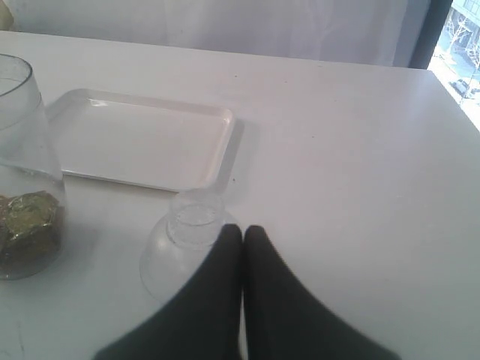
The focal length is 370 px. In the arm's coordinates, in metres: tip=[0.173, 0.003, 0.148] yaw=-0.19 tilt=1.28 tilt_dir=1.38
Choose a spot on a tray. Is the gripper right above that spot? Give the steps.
Tray: at (117, 138)
Going straight down, the gripper lands: below the picture
Gap right in the picture ≈ -0.148 m
Gap up in the picture ≈ 0.313 m
Picture right, in the arm's axes = (cos(yaw), sin(yaw)) = (cos(-0.19), sin(-0.19)) = (0.982, -0.189)
Picture up, in the arm's axes = (-sin(yaw), cos(yaw)) = (0.189, 0.982)
Move = gap right × picture right + gap up × picture up = -0.148 × (0.982, -0.189) + 0.313 × (0.189, 0.982) = (-0.086, 0.335) m
New position = tip + move = (0.173, 0.003) + (-0.086, 0.335) = (0.087, 0.338) m
Length of the move = √((-0.086)² + 0.335²) = 0.346 m
Lined up (within 0.02 m)? 0.346 ≥ 0.02, so no
